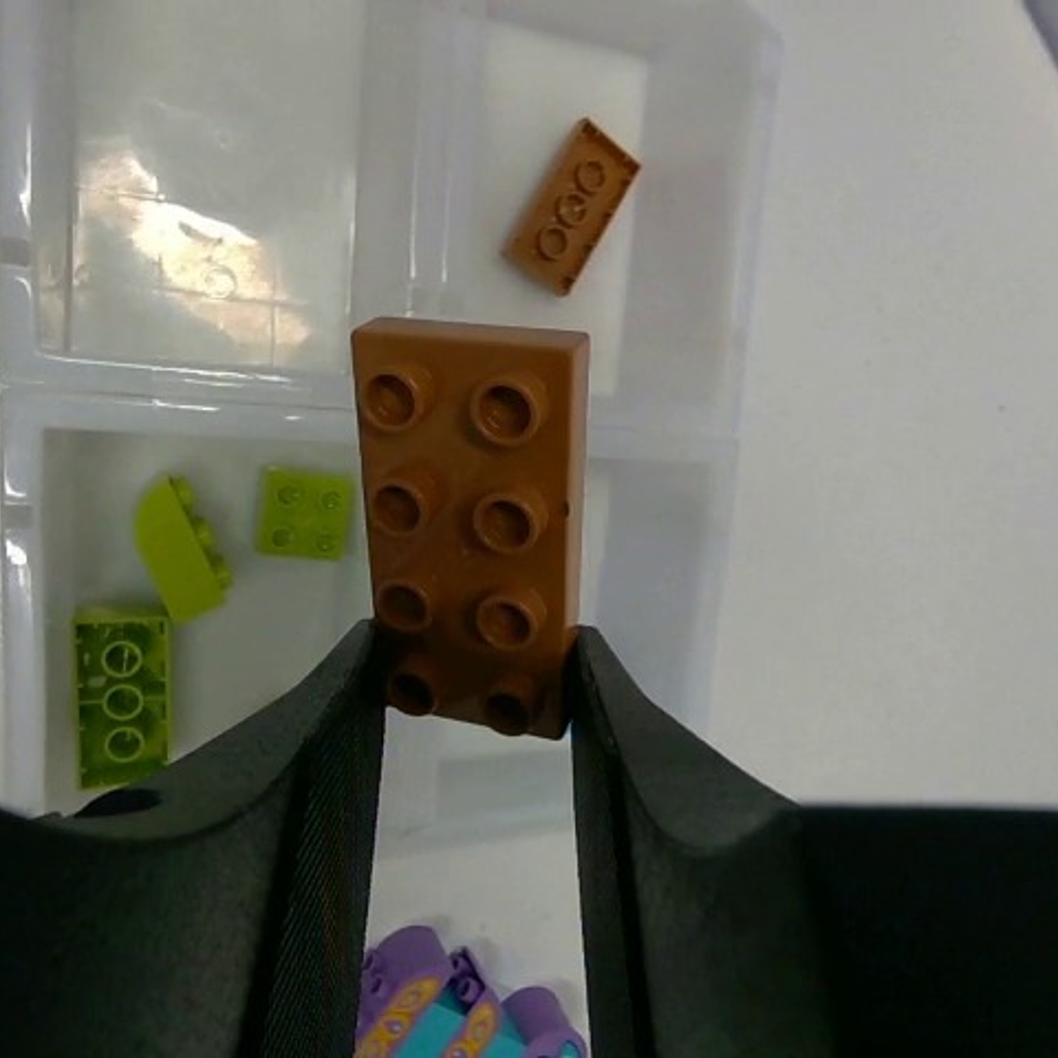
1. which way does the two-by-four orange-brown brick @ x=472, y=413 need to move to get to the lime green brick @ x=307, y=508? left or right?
left
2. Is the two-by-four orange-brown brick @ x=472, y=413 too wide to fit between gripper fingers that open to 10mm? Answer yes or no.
yes
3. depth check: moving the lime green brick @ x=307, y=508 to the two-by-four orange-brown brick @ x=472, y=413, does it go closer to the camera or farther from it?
closer
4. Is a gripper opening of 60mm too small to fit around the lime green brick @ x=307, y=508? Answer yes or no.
no
